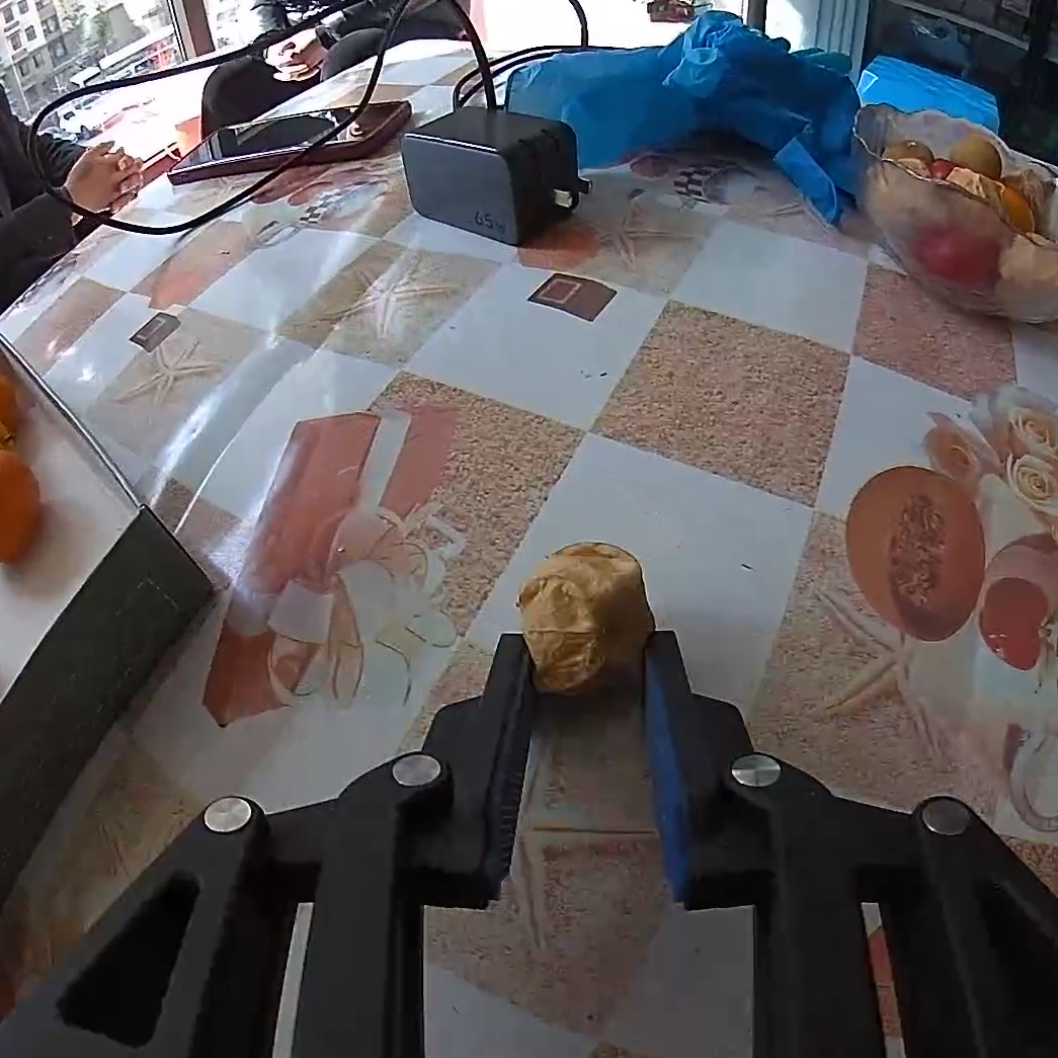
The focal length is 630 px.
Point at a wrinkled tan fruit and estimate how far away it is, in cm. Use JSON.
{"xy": [582, 620], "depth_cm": 11.1}
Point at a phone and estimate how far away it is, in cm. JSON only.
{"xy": [288, 140], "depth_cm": 30.9}
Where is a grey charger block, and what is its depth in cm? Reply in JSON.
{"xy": [482, 174], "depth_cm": 20.8}
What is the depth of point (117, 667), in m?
0.115
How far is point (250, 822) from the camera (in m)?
0.063
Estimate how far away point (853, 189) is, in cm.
21.6
